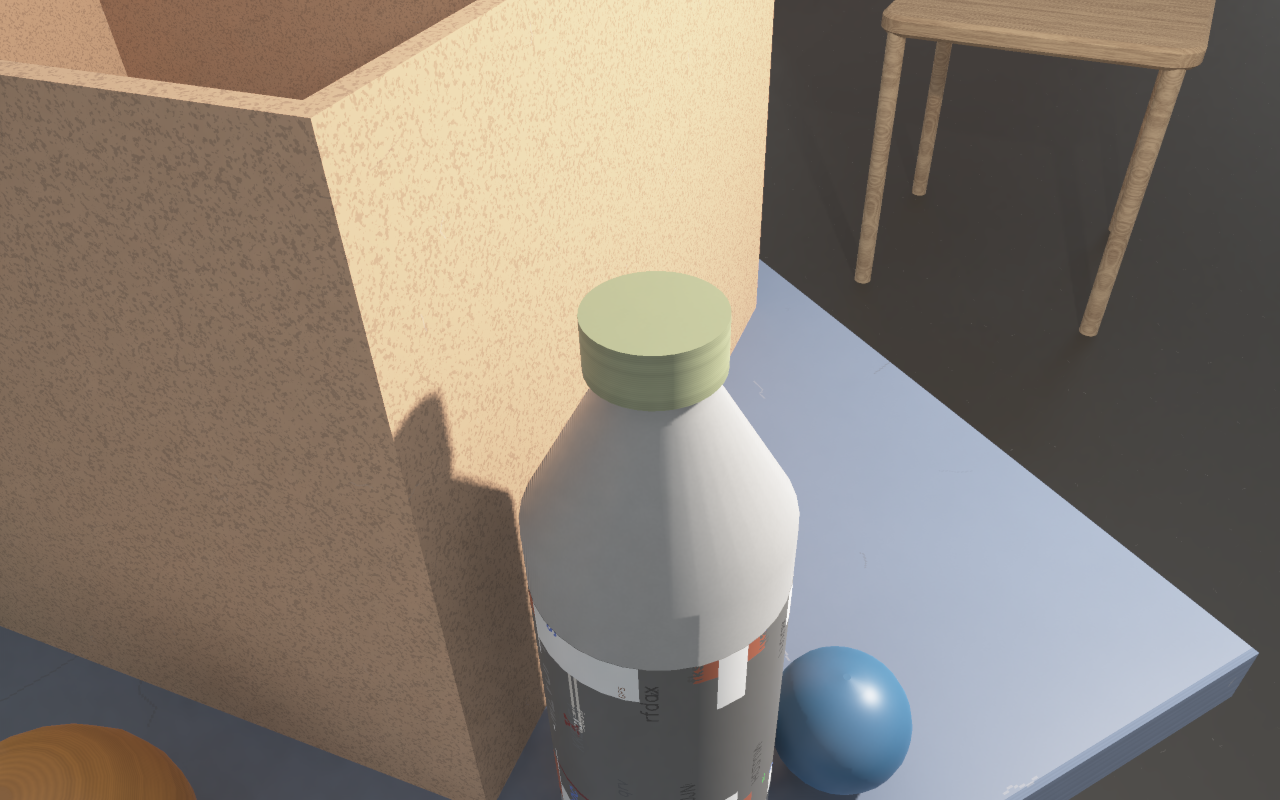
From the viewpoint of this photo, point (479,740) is 266 millimetres away.
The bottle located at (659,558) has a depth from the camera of 187 millimetres.
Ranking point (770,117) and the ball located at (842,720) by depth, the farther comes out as point (770,117).
